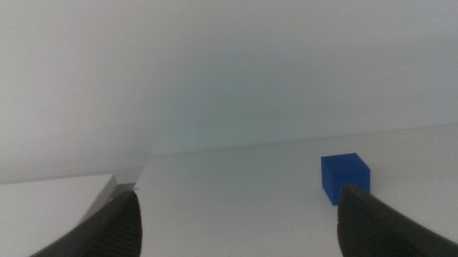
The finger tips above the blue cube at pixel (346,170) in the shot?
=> No
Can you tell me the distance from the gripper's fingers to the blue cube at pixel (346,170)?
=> About 34.8 centimetres
